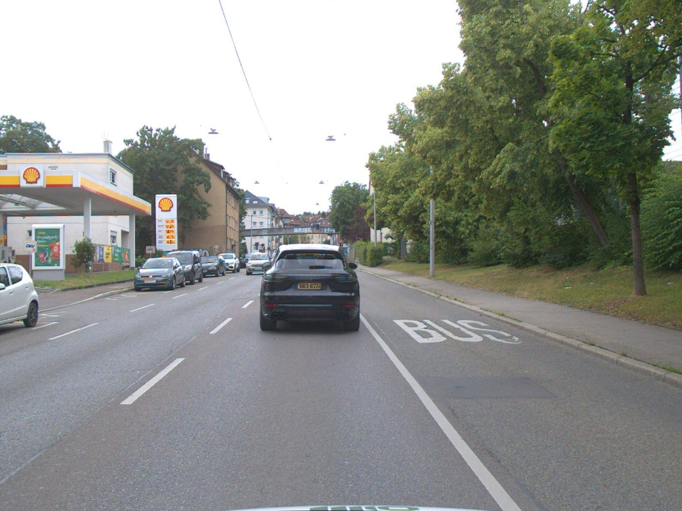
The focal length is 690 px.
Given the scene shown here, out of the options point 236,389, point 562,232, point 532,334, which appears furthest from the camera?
point 562,232

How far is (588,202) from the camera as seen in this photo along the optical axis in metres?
22.9

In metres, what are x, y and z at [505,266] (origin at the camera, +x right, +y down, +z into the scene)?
(7.96, 0.51, 33.37)

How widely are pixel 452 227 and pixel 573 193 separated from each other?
52.7 ft

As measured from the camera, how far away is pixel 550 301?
1880 centimetres

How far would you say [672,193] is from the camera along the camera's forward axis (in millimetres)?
18748

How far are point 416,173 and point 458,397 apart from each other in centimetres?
3604

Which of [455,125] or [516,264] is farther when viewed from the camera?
[516,264]

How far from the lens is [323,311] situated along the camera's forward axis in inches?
492

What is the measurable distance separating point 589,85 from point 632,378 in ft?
27.5

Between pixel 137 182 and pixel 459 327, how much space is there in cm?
7043

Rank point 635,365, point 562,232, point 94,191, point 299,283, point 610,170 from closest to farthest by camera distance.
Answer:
1. point 635,365
2. point 299,283
3. point 610,170
4. point 562,232
5. point 94,191

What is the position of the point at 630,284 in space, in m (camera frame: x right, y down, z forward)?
(7.80, 0.75, 18.69)

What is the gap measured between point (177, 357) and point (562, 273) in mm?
18021

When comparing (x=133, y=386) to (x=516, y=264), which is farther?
(x=516, y=264)

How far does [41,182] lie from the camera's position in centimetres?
3617

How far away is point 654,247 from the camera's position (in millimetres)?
19381

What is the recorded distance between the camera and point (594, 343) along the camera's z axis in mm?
10903

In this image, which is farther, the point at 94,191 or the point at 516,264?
the point at 94,191

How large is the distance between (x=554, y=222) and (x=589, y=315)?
1124 centimetres

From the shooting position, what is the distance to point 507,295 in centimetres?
2164

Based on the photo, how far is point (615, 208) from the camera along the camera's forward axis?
23959 mm

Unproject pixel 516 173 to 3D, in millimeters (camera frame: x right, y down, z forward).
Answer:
(5566, -2493, 21957)
